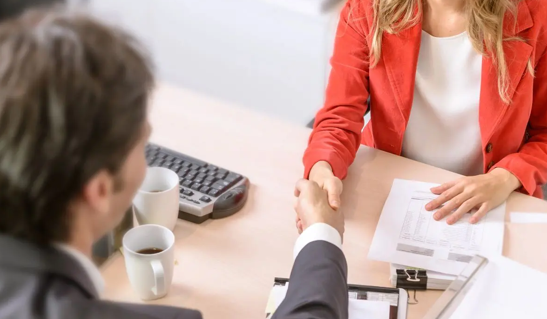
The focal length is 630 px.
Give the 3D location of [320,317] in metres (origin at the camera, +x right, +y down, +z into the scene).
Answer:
(0.06, 0.19, 0.76)

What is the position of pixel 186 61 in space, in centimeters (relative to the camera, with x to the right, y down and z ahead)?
(-38, -43, 278)

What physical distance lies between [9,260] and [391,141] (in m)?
0.94

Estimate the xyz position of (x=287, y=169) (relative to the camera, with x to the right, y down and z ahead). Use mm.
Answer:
(26, 20, 1204)

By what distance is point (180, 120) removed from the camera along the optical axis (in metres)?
1.34

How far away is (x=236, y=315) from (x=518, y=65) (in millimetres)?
744

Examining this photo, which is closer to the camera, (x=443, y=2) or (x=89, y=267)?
(x=89, y=267)

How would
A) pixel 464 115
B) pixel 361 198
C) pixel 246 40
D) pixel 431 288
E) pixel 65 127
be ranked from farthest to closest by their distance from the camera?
pixel 246 40, pixel 464 115, pixel 361 198, pixel 431 288, pixel 65 127

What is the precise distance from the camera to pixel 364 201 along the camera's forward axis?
3.67ft

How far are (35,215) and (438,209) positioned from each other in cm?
71

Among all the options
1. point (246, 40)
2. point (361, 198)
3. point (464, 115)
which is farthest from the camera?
point (246, 40)

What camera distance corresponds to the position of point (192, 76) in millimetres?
2821

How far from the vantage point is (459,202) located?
1.08 meters

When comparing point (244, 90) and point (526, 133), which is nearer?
point (526, 133)

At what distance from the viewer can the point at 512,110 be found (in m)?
1.26

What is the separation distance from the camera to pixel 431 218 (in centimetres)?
106

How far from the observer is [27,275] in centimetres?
58

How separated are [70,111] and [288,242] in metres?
0.55

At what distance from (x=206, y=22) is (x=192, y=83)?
1.15 feet

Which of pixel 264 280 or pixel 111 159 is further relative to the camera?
pixel 264 280

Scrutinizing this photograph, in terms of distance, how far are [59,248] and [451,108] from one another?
942mm

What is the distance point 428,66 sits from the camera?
1.32m

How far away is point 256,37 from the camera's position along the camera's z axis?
97.8 inches
